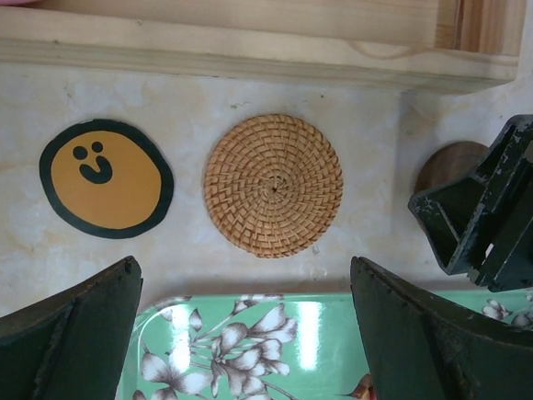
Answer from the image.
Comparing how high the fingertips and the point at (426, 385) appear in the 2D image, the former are higher.
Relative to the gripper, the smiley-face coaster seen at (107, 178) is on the left.
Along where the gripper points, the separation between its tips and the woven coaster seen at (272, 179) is 4.6 inches.
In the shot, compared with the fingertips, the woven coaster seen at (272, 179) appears higher.
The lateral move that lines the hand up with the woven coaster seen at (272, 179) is 0.8 inches to the right.
